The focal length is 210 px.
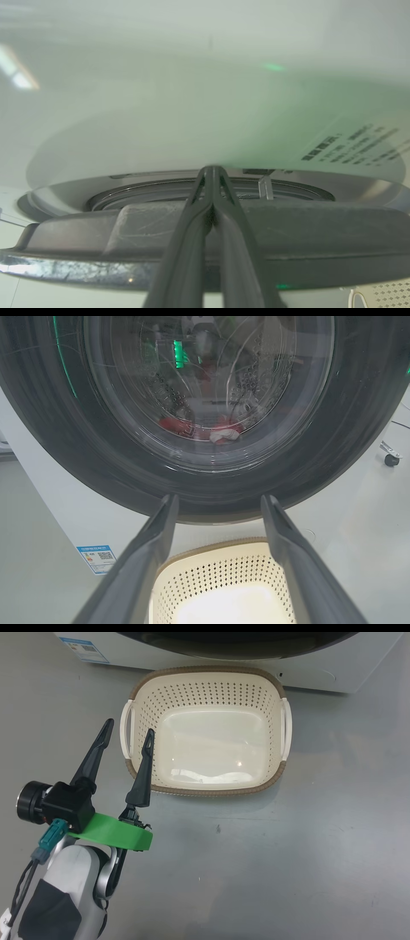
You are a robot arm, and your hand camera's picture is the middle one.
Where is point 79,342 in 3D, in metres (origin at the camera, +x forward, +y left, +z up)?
(0.231, 0.138, 0.139)

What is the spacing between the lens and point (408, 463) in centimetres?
84.6

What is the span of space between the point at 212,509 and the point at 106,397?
0.210m

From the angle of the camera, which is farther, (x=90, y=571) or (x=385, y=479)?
(x=385, y=479)

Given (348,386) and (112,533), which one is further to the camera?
(112,533)

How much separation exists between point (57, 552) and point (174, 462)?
18.49 inches

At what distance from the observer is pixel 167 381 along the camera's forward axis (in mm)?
311

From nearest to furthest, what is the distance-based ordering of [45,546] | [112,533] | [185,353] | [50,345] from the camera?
[50,345] → [185,353] → [112,533] → [45,546]

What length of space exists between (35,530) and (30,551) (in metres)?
0.075

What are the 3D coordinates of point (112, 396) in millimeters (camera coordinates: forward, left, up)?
(273, 118, 94)

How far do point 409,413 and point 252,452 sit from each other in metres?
1.838

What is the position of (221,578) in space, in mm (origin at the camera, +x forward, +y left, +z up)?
(429, -35, -222)

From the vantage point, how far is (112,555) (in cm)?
43.0

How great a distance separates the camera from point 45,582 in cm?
50.0

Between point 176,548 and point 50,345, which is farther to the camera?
point 176,548

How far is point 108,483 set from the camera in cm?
29.2

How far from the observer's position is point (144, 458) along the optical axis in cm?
30.2

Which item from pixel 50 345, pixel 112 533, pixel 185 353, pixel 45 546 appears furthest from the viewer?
pixel 45 546

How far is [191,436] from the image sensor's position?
37.5 cm

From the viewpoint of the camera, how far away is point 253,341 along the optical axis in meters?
0.271

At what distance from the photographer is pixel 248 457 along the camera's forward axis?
0.323 meters

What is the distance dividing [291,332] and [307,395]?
0.082 meters

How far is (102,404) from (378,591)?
0.647 m
